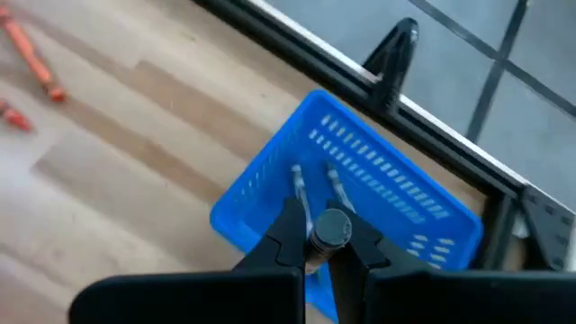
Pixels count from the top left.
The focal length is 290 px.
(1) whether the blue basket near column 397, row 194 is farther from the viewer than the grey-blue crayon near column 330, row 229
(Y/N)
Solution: Y
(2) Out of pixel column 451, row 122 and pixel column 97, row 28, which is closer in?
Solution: Pixel column 97, row 28
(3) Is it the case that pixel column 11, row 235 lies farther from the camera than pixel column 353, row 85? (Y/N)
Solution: N
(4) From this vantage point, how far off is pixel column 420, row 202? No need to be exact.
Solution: Around 23 cm
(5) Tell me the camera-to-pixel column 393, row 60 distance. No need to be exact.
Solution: Around 25 cm
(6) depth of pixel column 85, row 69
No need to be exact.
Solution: Around 22 cm
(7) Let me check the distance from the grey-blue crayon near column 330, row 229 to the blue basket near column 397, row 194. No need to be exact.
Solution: Around 17 cm
